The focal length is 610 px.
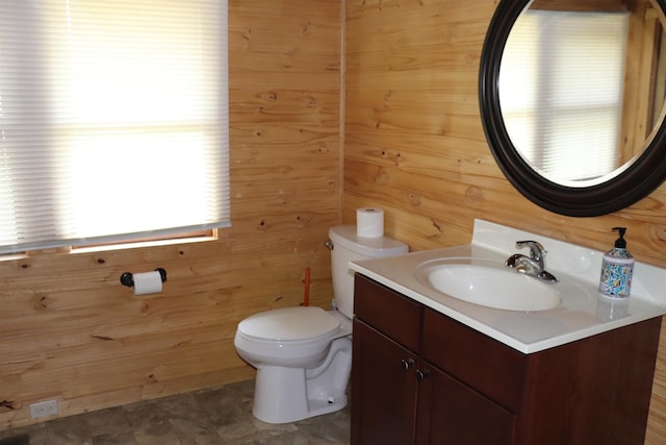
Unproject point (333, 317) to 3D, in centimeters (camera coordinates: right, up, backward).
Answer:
(0, -44, -283)

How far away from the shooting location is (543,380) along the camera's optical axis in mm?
1529

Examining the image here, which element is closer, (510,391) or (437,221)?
(510,391)

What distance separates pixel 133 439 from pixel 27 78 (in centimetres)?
156

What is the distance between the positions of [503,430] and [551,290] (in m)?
0.48

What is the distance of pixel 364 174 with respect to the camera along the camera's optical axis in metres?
3.04

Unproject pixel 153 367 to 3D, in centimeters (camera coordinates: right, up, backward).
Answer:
(-86, -70, -293)

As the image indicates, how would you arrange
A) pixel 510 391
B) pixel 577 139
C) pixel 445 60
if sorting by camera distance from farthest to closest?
pixel 445 60 > pixel 577 139 > pixel 510 391

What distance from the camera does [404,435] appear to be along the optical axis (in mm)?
1970

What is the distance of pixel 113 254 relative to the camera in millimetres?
2738

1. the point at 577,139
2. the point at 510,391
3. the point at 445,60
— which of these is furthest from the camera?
the point at 445,60

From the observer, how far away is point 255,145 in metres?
2.97

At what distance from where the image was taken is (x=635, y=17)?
1724mm

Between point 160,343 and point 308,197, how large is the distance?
1022mm

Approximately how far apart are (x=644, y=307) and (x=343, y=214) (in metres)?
1.77

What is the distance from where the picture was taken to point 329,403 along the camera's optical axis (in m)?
2.88

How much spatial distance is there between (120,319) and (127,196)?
0.58 m

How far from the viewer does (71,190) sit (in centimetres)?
259

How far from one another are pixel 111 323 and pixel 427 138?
1.65 m

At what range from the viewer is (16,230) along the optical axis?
2525mm

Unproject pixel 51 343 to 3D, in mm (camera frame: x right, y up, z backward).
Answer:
(-1241, -532, -2688)

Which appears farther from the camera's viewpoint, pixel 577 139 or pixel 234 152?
pixel 234 152
